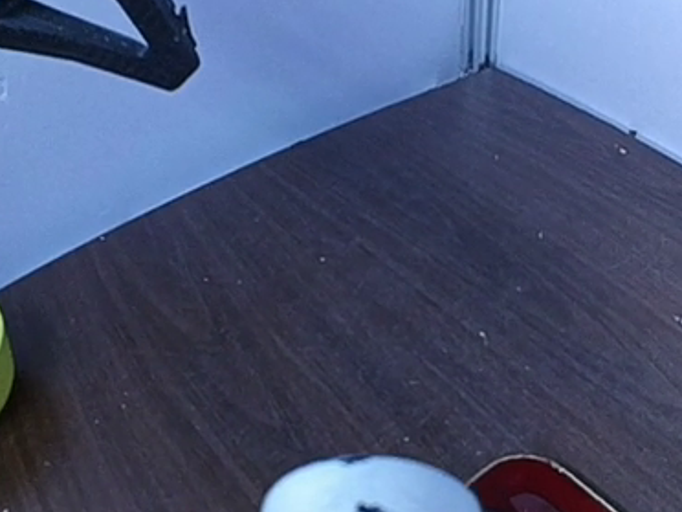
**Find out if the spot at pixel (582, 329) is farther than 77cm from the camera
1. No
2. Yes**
1

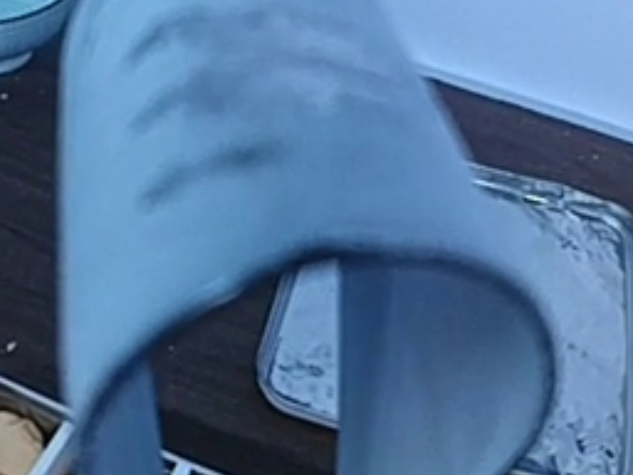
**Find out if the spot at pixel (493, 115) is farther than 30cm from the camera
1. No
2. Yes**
2

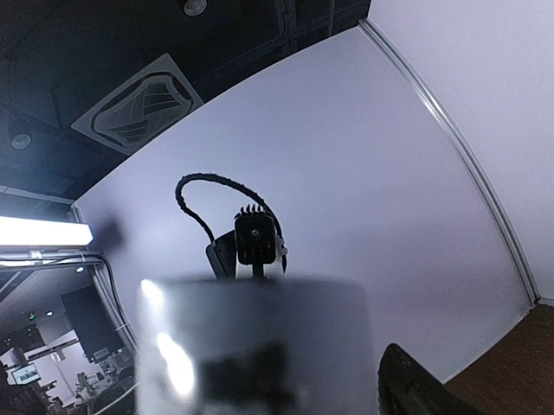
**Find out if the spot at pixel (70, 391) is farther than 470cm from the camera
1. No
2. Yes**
1

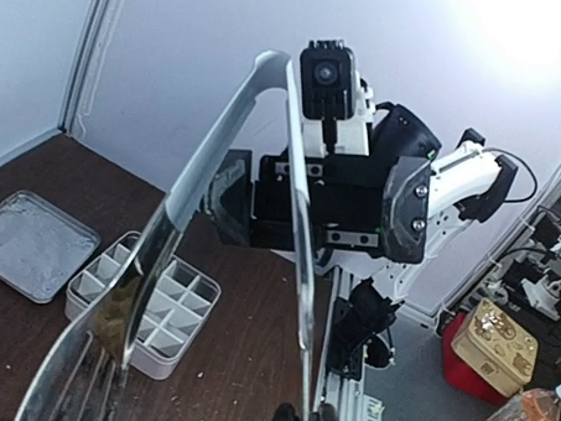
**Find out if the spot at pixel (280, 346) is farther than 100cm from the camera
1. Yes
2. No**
2

